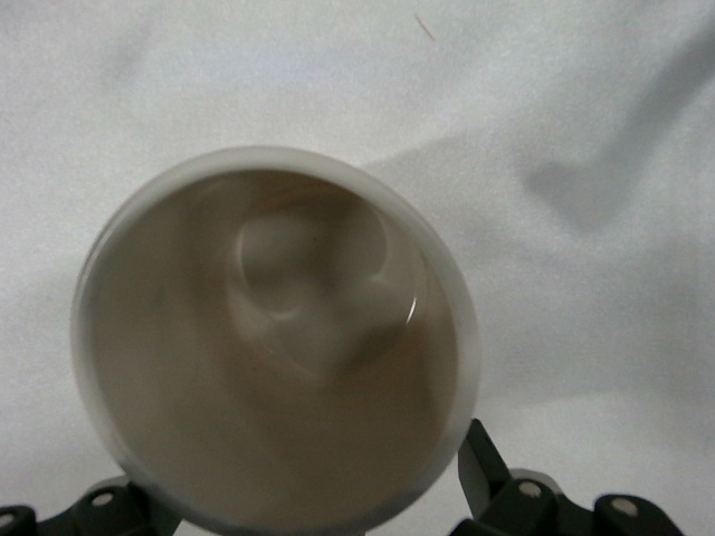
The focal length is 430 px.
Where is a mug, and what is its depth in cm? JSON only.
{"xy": [274, 347], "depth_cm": 17.7}
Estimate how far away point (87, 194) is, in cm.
18.1
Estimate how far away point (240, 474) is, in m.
0.128
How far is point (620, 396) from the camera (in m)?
0.167
